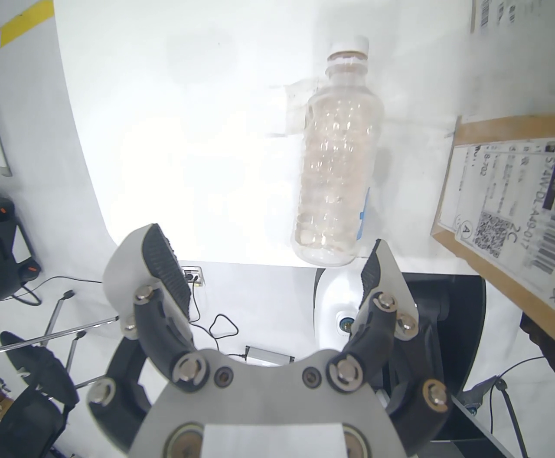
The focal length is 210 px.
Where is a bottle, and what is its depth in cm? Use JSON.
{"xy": [344, 118], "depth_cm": 14.6}
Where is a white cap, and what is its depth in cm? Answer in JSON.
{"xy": [357, 43], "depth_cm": 13.8}
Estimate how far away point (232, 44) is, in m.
0.19
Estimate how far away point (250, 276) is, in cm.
103.0
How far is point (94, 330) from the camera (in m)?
1.45
